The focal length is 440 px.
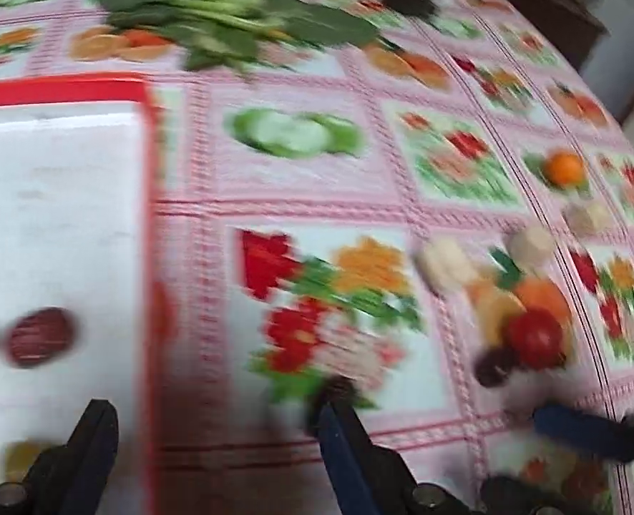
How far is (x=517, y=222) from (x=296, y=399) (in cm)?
20.3

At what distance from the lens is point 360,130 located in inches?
11.31

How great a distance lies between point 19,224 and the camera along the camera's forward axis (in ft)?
0.59

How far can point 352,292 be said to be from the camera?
213 mm

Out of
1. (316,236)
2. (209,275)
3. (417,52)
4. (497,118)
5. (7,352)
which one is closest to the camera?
(7,352)

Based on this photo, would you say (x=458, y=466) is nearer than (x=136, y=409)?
No

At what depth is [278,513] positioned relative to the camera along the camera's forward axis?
14.7 cm

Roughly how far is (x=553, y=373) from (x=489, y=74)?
32.6 cm

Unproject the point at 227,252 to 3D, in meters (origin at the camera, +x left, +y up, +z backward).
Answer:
(0.042, 0.002, -0.206)

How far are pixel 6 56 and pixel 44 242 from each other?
0.685 feet

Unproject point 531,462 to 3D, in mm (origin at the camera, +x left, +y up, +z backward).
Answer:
(-116, -99, -190)

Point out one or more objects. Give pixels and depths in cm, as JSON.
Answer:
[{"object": "dark red fruit", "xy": [39, 337], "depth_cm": 14.0}]

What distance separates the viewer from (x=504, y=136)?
1.146ft

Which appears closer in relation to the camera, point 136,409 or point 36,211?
point 136,409

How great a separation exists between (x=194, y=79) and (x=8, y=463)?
0.26 meters

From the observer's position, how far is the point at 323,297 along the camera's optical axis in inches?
8.15

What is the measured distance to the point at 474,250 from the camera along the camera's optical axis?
25.5cm

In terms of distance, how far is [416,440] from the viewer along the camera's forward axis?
0.18 metres
